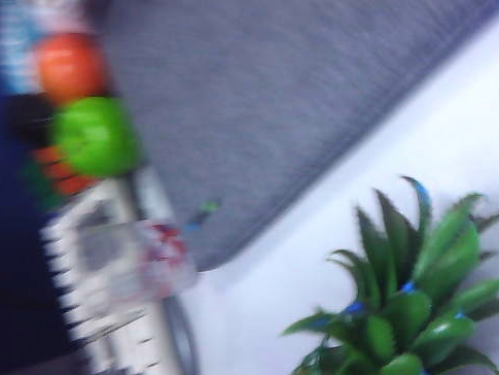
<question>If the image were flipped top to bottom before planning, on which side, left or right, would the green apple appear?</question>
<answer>left</answer>
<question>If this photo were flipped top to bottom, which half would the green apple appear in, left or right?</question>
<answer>left</answer>
